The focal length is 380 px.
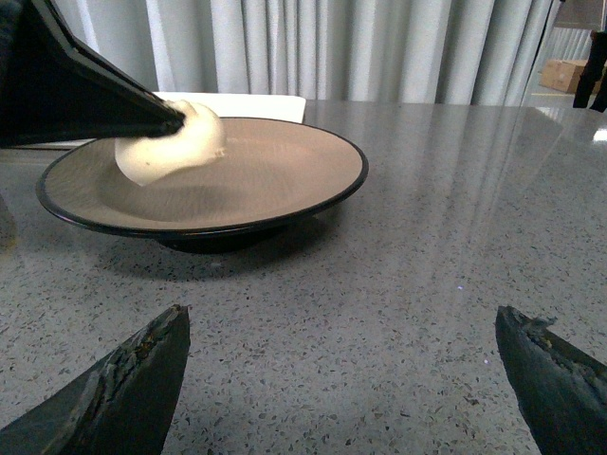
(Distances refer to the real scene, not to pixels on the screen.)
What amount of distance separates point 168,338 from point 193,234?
0.102m

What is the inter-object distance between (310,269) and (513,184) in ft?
0.817

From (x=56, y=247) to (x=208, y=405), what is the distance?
177 mm

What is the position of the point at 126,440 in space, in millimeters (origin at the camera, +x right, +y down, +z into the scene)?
(-34, 40, 72)

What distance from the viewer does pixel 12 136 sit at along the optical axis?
15.7 centimetres

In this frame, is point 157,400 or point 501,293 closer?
point 157,400

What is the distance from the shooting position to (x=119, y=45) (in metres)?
0.671

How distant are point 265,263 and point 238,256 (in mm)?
20

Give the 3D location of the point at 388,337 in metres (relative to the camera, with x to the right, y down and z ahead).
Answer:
(0.043, 0.053, 0.190)

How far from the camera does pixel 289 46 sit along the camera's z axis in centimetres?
65.3

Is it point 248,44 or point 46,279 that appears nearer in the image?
point 46,279

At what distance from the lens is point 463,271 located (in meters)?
0.241

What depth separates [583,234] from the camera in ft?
0.937

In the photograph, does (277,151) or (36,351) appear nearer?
(36,351)

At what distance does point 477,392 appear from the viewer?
163mm

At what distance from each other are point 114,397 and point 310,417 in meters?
0.104

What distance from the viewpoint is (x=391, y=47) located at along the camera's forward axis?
0.673 meters

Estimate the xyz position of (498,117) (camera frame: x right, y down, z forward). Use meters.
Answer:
(0.316, -0.187, 0.609)

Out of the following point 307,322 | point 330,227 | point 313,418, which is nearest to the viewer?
point 313,418

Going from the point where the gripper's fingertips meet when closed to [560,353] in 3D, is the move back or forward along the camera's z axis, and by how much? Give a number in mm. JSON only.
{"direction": "back", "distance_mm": 21}

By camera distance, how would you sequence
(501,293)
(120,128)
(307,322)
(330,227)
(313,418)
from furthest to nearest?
(330,227)
(501,293)
(307,322)
(120,128)
(313,418)

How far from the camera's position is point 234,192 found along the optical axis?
0.299 m

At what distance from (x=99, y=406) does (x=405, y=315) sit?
16.8 centimetres

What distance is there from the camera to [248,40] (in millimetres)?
645

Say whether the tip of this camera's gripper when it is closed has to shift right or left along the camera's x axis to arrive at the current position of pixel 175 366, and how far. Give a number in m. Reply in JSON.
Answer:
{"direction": "left", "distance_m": 0.039}

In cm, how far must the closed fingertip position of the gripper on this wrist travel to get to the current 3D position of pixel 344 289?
12.5

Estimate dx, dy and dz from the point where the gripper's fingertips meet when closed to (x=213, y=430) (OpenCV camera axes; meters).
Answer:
(-0.043, 0.055, 0.047)
